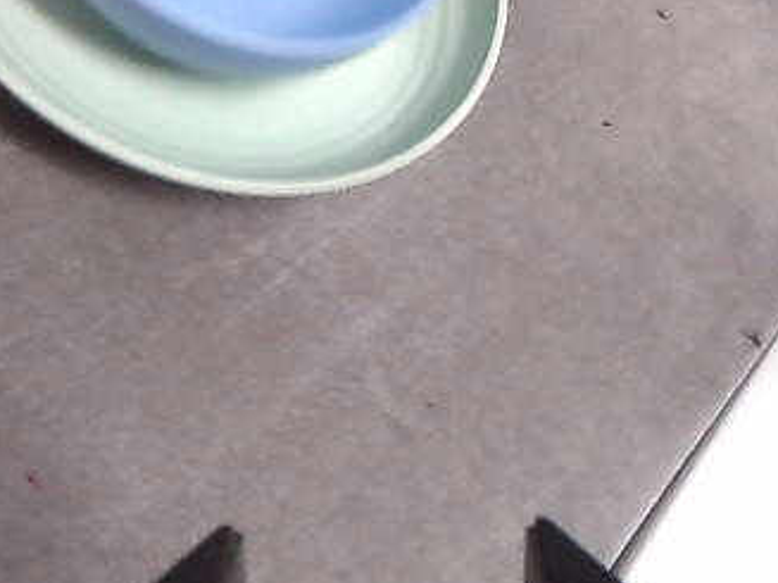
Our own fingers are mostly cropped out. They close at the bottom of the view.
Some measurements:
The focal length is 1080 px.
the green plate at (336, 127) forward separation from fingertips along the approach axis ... 27.7cm
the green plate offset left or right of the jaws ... 2.0cm left
